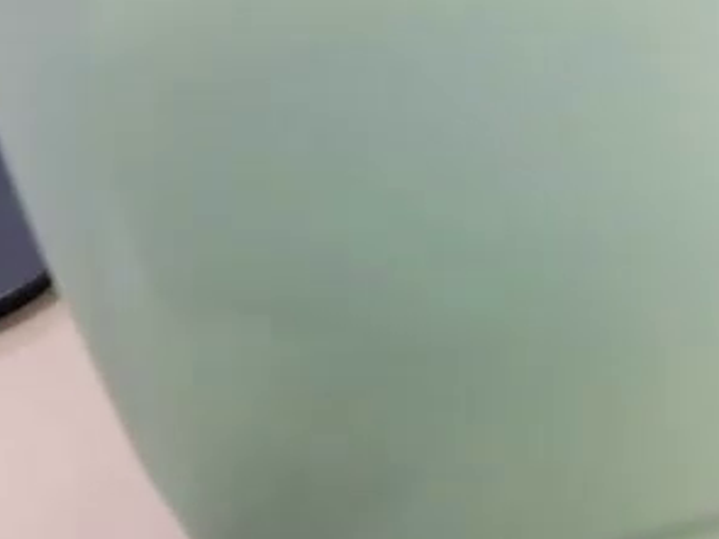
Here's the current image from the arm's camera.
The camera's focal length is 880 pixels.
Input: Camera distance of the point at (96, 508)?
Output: 27.0 cm, roughly.
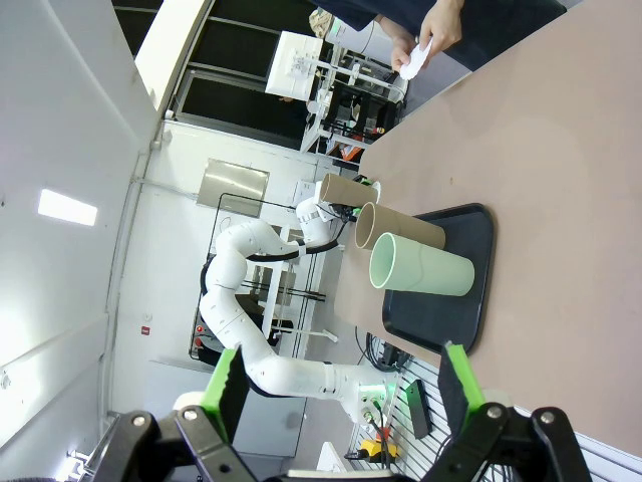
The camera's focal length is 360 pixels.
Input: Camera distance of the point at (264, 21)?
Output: 465.5 cm, roughly.
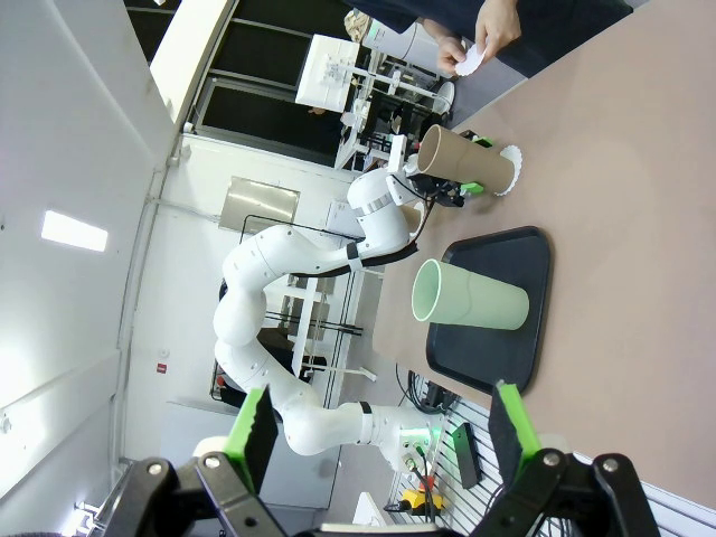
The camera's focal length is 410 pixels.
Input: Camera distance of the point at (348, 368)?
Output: 409.4 cm, roughly.
